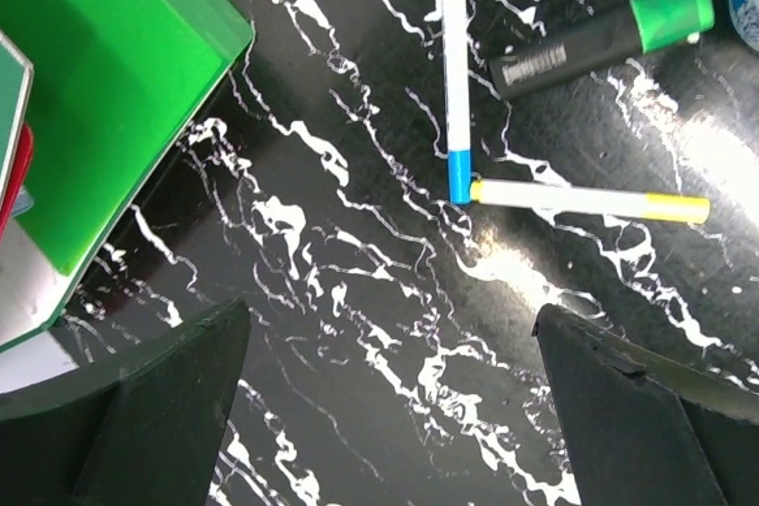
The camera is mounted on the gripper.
Input: What is the depth gap between the gripper fingertips and the blue-capped marker at (x=455, y=0), along the approach direction only?
a. 9.1 cm b. 19.6 cm
Output: b
Input: What is the depth gap between the gripper fingertips and the green cap at (x=675, y=12), along the approach direction only?
a. 15.7 cm b. 23.6 cm c. 35.5 cm
Output: a
Input: Identify whether the blue-capped marker at (x=455, y=0) is left or right of the gripper in the image.
a. right b. left
Output: a
Input: The green cap at (x=675, y=12) is on the left or the right of the end effector?
a. right b. left
Output: a
